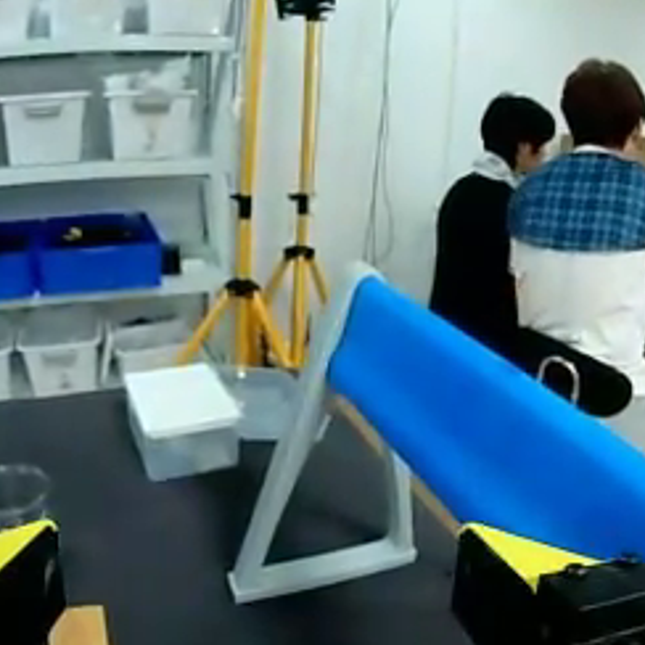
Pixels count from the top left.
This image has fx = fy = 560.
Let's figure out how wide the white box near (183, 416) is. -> Maybe 11.1 centimetres.
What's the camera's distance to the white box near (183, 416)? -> It's roughly 56.5 centimetres from the lens.
